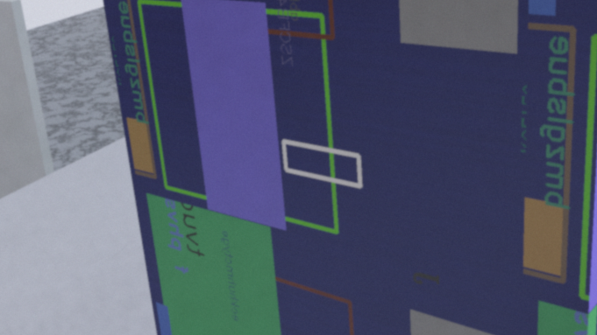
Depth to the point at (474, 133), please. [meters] 0.252 metres
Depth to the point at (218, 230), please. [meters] 0.337 metres
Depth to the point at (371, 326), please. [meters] 0.304 metres
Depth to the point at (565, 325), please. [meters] 0.254 metres
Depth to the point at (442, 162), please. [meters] 0.262 metres
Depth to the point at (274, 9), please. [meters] 0.283 metres
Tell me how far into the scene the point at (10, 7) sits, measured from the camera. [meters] 2.154 metres
